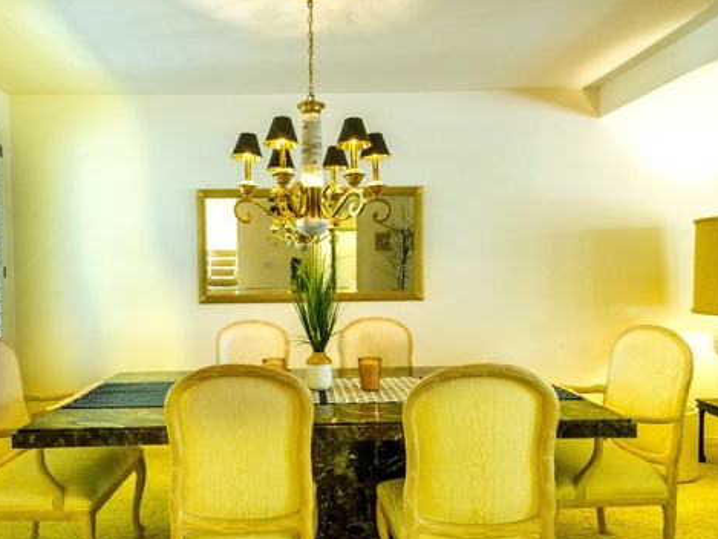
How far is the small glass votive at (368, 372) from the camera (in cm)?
212.3
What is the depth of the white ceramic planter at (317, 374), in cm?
211.5
